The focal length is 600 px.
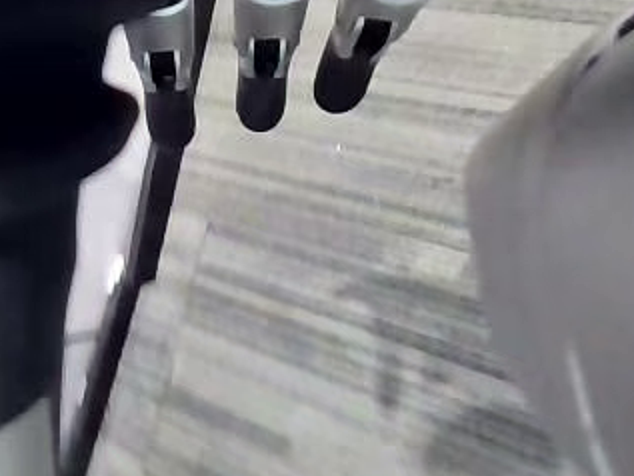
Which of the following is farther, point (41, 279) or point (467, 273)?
point (467, 273)

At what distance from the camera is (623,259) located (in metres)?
0.140

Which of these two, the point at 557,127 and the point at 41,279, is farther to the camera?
the point at 557,127

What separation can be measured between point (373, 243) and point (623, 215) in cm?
51.7

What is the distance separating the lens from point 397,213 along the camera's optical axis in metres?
0.653

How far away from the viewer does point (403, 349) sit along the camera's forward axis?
0.637m

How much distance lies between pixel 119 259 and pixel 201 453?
0.249 m

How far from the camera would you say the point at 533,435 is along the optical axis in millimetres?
596

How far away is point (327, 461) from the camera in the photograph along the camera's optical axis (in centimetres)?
65.4

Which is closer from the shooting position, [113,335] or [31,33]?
[31,33]

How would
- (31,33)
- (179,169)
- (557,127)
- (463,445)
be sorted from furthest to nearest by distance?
(179,169), (463,445), (557,127), (31,33)

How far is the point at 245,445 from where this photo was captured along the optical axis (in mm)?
683

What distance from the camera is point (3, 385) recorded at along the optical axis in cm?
5.5

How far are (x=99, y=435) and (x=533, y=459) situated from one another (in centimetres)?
49.1

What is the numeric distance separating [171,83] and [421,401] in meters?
0.542

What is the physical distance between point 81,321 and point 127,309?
0.084 meters

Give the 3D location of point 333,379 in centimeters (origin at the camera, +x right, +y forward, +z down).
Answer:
(1.5, 65.9, 15.0)

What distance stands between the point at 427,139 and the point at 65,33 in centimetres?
61.4

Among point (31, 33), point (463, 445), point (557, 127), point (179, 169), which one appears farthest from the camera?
point (179, 169)

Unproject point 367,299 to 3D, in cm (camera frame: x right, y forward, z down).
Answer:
(4.9, 65.4, 6.4)

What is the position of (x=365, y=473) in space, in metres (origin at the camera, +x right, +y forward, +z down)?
(0.046, 0.642, 0.241)

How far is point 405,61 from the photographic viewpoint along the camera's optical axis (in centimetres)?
66.0

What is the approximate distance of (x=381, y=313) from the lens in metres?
0.648
